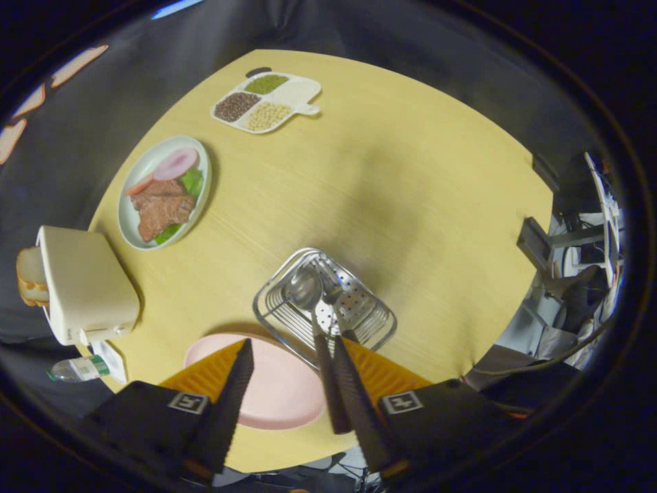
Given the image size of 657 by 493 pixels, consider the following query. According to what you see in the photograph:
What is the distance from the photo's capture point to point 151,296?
0.855 feet

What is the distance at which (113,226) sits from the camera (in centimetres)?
27.5

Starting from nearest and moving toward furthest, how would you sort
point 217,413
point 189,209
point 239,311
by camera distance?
point 217,413
point 189,209
point 239,311

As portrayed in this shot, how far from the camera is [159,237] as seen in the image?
0.820 feet

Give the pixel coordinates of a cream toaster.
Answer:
(85, 283)

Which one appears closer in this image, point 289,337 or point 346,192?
point 289,337

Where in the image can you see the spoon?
[305, 288]

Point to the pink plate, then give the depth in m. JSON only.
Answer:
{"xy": [276, 394], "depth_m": 0.240}

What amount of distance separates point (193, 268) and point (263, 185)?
0.531ft

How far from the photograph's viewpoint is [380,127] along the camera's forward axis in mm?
291

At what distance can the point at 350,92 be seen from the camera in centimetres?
30.2

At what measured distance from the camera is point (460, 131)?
28.6 centimetres

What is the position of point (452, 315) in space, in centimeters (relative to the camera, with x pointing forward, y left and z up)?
(25.3, -16.9, -10.1)

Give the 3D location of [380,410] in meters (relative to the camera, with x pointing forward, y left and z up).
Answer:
(0.060, -0.022, -0.069)

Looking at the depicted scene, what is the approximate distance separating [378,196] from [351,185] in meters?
0.038

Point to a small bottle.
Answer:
(79, 368)

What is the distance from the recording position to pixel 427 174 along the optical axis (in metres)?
0.278

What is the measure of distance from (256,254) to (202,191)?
0.119 m

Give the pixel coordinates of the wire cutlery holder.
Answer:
[368, 336]

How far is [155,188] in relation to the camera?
24.6 cm

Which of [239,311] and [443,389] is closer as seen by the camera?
[443,389]

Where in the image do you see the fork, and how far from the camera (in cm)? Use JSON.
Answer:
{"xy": [336, 290], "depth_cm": 24.7}

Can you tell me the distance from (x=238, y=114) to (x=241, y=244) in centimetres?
24.7
